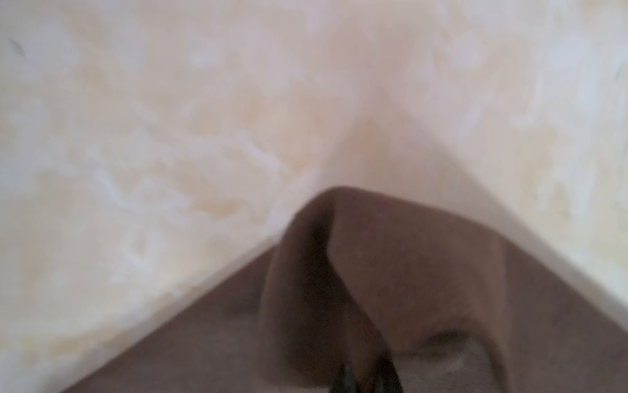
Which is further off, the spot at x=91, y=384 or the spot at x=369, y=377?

The spot at x=91, y=384.

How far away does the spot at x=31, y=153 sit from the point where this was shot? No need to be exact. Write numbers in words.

One hundred fifty millimetres.

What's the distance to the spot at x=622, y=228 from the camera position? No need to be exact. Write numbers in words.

Ninety-one millimetres.

